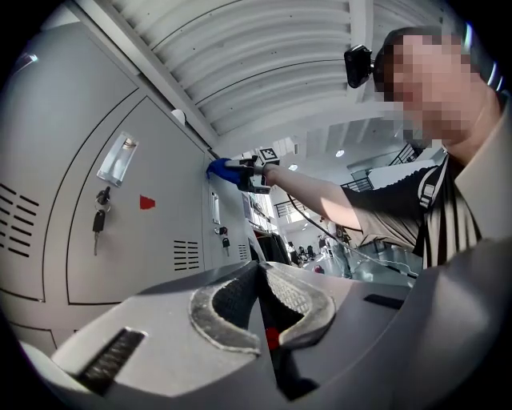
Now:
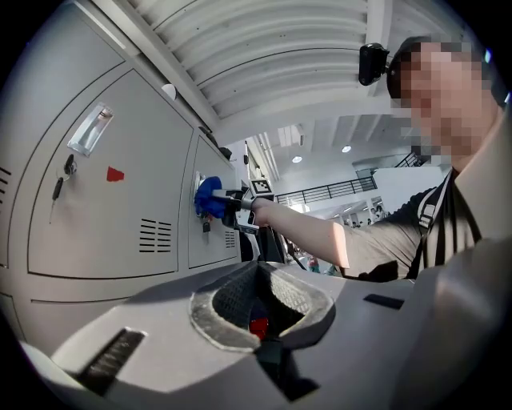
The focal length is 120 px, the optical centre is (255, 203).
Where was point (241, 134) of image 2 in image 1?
[239, 150]
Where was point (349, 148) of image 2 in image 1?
[342, 152]
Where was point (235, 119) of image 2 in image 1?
[233, 135]
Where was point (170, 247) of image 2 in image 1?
[198, 263]
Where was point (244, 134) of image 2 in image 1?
[241, 149]
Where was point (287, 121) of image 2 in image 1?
[282, 134]
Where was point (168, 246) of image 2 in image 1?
[197, 262]
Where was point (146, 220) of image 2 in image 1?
[178, 241]
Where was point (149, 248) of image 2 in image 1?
[182, 266]
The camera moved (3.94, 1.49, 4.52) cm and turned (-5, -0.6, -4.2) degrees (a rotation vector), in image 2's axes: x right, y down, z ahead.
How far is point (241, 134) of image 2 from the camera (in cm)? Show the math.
Match in image 1: (239, 150)
Lens distortion: too large to triangulate
Depth ≈ 131.7 cm
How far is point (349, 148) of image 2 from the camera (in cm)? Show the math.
Match in image 1: (342, 152)
Lens distortion: too large to triangulate
Depth ≈ 463.3 cm
